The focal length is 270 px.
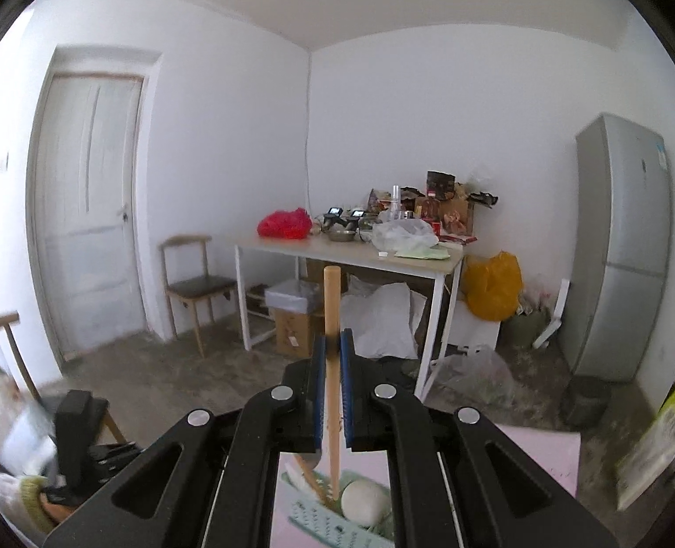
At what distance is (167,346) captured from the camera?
153.3cm

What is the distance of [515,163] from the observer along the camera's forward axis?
1591 millimetres

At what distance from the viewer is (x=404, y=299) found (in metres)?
1.555

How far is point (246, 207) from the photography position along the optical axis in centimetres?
208.5

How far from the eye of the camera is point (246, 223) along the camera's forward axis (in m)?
2.103

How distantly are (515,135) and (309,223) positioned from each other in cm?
170.6

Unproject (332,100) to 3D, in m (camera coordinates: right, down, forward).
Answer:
(-0.037, -1.727, 2.305)

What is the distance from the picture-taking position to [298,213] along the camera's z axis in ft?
4.407

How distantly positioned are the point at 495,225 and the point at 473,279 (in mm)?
569

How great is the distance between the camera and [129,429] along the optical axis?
78.6 centimetres

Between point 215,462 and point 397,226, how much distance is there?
1.059 metres

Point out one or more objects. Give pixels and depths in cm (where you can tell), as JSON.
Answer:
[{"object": "round wooden chopstick", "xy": [331, 318], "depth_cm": 12.4}, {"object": "basket", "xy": [333, 520]}]

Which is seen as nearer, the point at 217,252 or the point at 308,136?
the point at 217,252

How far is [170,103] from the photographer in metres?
1.311

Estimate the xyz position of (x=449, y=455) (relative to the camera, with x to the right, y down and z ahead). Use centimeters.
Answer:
(3.3, 5.3, 6.1)

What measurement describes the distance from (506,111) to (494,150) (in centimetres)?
37.8

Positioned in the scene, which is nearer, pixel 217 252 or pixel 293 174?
pixel 217 252

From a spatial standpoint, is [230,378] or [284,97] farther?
[284,97]
